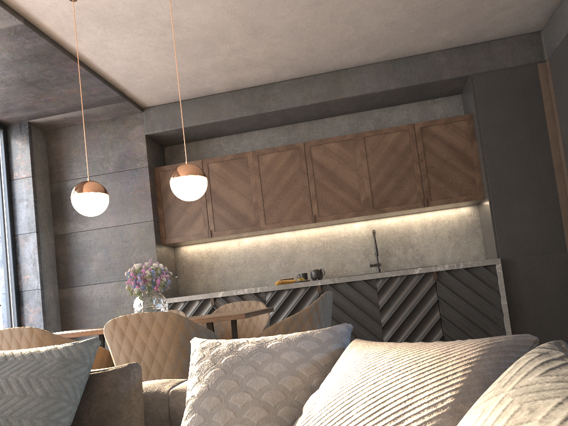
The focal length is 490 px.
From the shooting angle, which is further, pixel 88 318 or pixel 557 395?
pixel 88 318

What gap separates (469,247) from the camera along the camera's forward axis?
203 inches

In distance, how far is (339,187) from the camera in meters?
5.15

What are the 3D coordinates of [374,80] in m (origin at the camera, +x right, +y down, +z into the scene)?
(0.91, -1.32, 5.10)

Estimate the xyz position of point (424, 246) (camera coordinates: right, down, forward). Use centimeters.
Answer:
(149, 36, 524)

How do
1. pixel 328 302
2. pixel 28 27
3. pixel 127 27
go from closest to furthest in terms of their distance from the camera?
pixel 328 302 → pixel 28 27 → pixel 127 27

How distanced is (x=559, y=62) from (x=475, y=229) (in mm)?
1688

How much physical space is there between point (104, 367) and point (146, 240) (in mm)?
2852

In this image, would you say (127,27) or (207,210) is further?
(207,210)

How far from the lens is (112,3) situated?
369 cm

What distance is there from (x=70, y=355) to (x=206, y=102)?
431cm

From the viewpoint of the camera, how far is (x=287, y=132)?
18.7 ft

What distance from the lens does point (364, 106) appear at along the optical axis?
17.8ft

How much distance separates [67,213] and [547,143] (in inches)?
196

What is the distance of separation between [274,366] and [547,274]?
404 cm

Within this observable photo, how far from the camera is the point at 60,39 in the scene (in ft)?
13.3

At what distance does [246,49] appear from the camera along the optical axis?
4556mm

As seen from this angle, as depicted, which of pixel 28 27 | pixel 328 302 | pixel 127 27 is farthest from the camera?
pixel 127 27

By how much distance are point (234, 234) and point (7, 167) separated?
8.24ft

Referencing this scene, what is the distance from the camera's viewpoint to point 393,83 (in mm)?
5058

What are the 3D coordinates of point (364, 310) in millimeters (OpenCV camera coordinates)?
(777, 940, 4699)

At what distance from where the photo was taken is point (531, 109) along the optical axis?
15.6ft

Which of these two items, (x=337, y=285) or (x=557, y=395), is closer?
(x=557, y=395)
